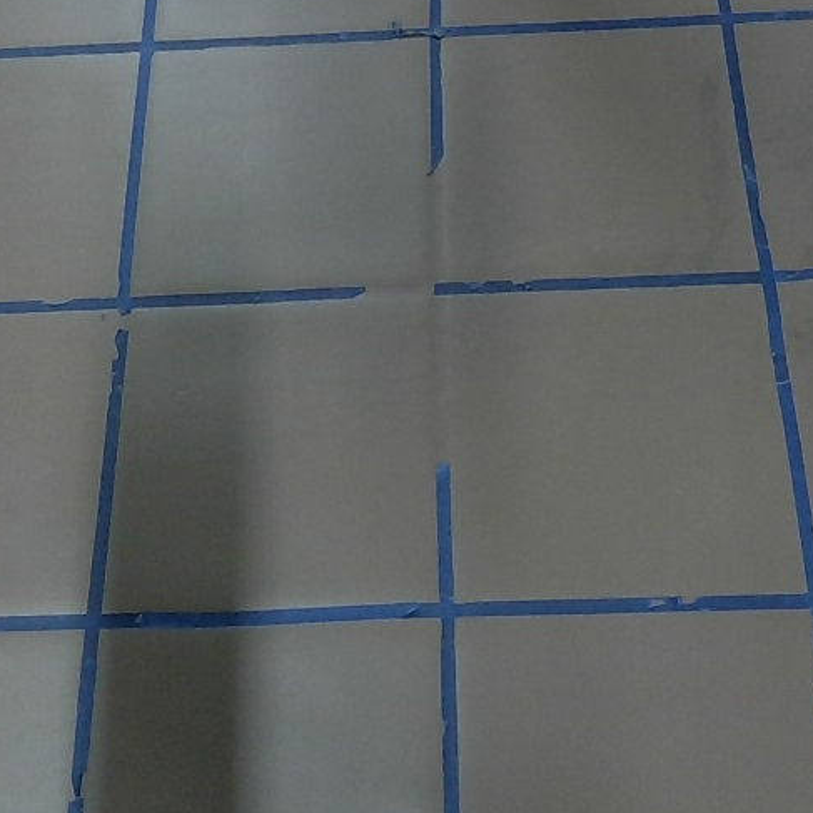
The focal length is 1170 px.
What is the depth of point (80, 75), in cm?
98.8
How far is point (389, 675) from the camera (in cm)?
77.1
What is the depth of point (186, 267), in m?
0.91
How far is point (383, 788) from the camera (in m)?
0.74
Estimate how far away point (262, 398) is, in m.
0.86
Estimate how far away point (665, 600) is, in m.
0.78
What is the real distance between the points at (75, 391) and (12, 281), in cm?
11.0
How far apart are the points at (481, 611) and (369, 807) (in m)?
0.14
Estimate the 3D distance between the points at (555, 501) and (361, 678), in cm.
17.7
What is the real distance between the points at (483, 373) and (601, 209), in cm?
16.4
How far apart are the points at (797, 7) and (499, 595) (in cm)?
54.8
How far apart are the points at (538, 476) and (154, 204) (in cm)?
37.4
